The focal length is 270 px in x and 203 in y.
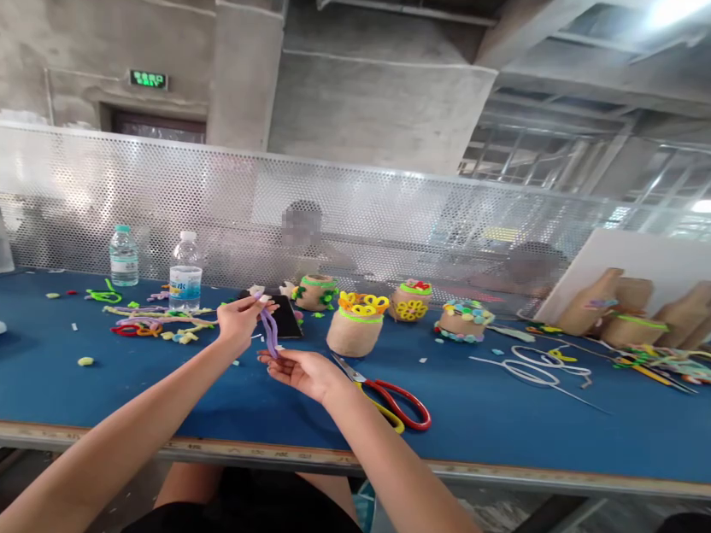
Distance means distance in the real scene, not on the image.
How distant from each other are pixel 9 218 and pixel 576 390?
4.764 ft

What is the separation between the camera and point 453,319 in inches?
28.16

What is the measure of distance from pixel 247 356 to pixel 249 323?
0.111 m

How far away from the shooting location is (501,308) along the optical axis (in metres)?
1.217

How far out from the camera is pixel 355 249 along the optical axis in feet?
5.208

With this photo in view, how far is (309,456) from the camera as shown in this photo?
0.898ft

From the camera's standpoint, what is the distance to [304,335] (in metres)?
0.552

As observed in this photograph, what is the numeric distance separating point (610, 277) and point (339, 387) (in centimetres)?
96.3

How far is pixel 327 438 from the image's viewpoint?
298mm

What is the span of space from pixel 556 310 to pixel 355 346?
833 mm

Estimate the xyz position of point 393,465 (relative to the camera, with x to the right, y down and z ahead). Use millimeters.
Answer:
(38, 259, 262)

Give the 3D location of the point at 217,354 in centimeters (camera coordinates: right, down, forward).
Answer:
(-17.0, 14.5, 29.7)

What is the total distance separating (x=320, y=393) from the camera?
0.316 meters

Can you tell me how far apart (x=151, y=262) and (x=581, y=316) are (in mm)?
1314

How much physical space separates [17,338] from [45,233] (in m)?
0.555

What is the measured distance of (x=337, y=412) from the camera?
29.9 centimetres

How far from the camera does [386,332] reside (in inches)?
27.52

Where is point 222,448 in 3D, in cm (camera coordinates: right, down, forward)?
(-14.1, 26.4, 24.7)
